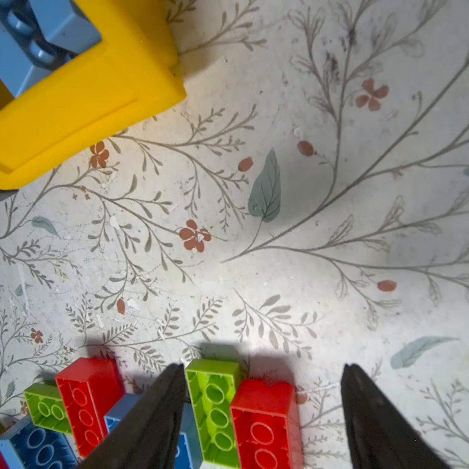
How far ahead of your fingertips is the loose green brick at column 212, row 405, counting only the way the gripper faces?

About 0.038 m.

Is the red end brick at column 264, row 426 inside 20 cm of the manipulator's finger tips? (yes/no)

Yes.

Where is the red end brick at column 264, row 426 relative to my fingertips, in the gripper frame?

Move the gripper 0.002 m left, 0.072 m down and 0.025 m forward.

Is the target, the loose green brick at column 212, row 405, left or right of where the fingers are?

It's left for the loose green brick at column 212, row 405.

